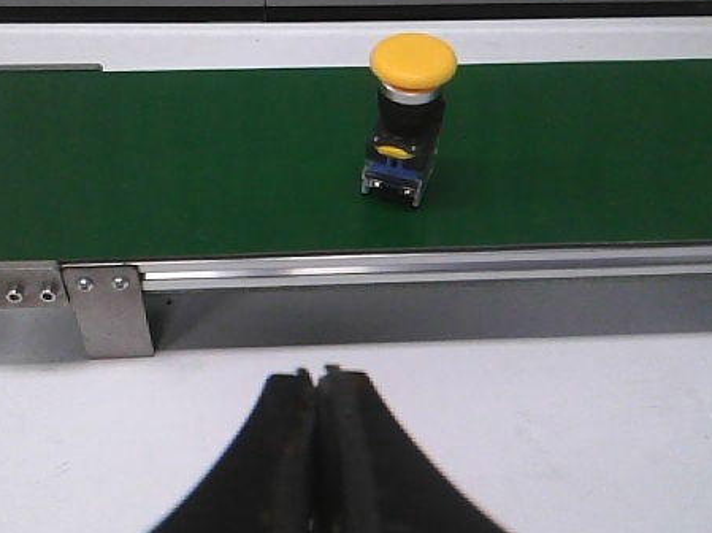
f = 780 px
Input: How far does the spot at pixel (373, 340) lie from the point of view of this shot, in cm?
Output: 41.3 cm.
Input: Range to the spot at pixel (419, 54), in cm?
Output: 34.4 cm.
Input: Given the spot at pixel (690, 18) and the spot at pixel (59, 237), return the one farther from the camera.
Output: The spot at pixel (690, 18).
Input: How far into the scene is the spot at pixel (389, 449), counting from the camera, in cm?
Output: 9.3 cm.
Input: Find the distance between the spot at pixel (386, 186) and the camera. Measure in cm.
Output: 37.6 cm.
Input: I'd like the distance from the camera to the spot at pixel (516, 460). Measure in cm.
Output: 37.2 cm.
Input: How far would I have to move to get from the spot at pixel (386, 186) to the spot at pixel (419, 54) in a straight line, in cm?
Output: 6.5 cm.
